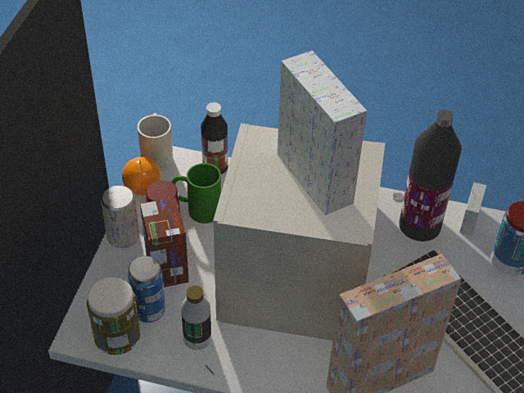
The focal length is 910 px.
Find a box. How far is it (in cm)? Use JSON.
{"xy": [392, 328], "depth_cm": 146.5}
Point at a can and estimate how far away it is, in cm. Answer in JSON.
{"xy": [120, 216], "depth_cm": 176.4}
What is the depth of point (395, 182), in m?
3.129
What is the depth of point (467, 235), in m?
1.882
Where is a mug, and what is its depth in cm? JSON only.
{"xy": [201, 196], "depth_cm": 182.6}
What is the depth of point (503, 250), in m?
1.770
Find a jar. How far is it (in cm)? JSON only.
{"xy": [113, 316], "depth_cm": 158.0}
